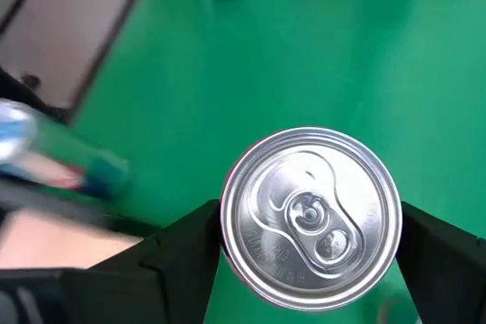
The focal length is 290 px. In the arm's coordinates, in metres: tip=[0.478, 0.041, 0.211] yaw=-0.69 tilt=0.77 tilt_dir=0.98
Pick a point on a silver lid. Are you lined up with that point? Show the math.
Silver lid: at (310, 214)
Spot straight below the gripper: (305, 213)
Error right in the image ≈ 0.001 m
Error up in the image ≈ -0.004 m
Image right, in the arm's axes = (cos(yaw), sin(yaw)) = (cos(-0.69), sin(-0.69)) = (0.771, -0.637)
Image up, in the arm's axes = (-sin(yaw), cos(yaw)) = (0.637, 0.771)
Move = error right × image right + error up × image up = 0.001 × (0.771, -0.637) + (-0.004) × (0.637, 0.771) = (-0.002, -0.004) m
Target = tip + move = (0.478, 0.041) + (-0.002, -0.004) = (0.476, 0.037) m
Distance to move = √((-0.002)² + (-0.004)²) = 0.004 m
Lined up (within 0.02 m)? 0.004 < 0.02, so yes
